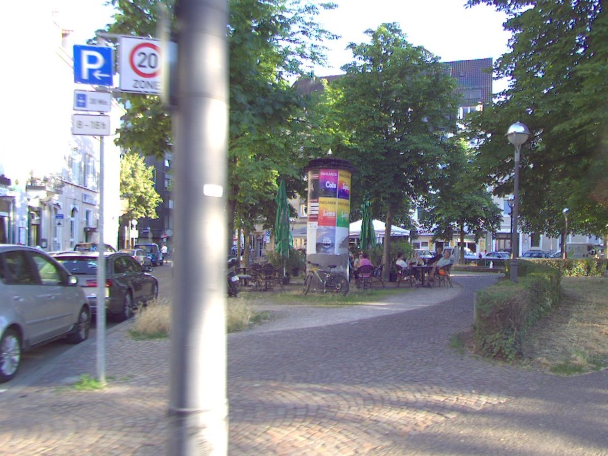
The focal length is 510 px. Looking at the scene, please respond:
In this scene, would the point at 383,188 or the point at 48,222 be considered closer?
the point at 383,188

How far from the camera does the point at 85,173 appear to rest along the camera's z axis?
125ft

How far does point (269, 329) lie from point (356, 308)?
3.44m

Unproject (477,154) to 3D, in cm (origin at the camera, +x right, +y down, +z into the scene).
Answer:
(409, -166, 1184)

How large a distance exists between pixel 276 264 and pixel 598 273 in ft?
45.9

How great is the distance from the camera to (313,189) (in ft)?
51.4

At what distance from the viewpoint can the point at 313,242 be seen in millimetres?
15644

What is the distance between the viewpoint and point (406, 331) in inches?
331

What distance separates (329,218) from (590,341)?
9.03 metres

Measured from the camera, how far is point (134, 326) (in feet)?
27.5

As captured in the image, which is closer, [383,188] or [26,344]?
[26,344]

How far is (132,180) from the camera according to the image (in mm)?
53539

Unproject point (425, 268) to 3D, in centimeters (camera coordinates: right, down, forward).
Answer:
(490, 156, 2017)

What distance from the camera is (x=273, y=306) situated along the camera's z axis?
1201 centimetres

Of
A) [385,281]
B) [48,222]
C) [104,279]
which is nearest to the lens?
[104,279]

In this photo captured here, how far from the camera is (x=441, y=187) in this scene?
2050 centimetres

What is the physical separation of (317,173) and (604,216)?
11.6 metres

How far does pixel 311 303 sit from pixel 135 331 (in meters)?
5.01

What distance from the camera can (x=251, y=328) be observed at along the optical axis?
8.72 meters

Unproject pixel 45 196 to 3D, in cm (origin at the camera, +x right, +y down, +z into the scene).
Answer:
(-1500, -172, 3038)

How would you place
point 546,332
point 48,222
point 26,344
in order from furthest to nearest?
1. point 48,222
2. point 546,332
3. point 26,344

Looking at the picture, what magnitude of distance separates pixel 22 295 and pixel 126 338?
2.04 meters

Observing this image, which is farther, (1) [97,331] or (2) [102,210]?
(2) [102,210]
